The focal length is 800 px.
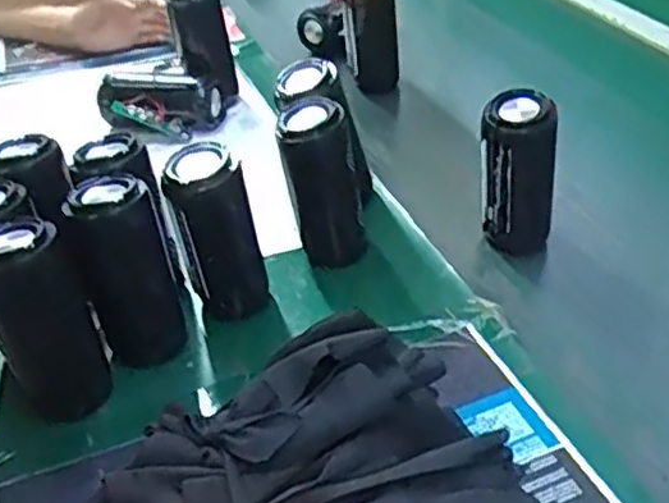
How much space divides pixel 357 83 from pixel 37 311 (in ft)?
1.760

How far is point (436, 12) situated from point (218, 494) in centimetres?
119.3

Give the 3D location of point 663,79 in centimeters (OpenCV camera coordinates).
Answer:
(40.6, -21.2, 98.3)

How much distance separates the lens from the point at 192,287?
66.1cm

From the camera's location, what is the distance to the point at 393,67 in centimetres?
97.2

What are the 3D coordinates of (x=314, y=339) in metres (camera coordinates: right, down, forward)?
(-0.012, 0.053, 0.483)

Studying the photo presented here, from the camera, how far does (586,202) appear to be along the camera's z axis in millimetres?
786

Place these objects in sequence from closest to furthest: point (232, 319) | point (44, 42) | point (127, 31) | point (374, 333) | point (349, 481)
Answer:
point (349, 481) → point (374, 333) → point (232, 319) → point (44, 42) → point (127, 31)

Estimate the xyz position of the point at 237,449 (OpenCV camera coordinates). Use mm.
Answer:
(-54, 110, 444)

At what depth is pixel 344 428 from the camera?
0.452 m

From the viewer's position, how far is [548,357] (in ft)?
2.023

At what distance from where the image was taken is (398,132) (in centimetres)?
97.3

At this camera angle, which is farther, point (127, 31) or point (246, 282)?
point (127, 31)

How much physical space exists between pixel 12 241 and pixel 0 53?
0.462 metres

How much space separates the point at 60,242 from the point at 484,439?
1.011ft

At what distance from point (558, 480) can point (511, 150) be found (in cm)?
26.7

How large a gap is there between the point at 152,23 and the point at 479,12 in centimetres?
56.0

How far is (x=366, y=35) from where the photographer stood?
0.944m

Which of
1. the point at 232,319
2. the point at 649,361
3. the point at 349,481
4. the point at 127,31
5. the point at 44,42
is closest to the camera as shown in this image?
the point at 349,481

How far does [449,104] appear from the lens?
3.803 ft

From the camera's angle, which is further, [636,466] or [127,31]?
[127,31]

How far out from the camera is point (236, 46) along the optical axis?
3.336ft
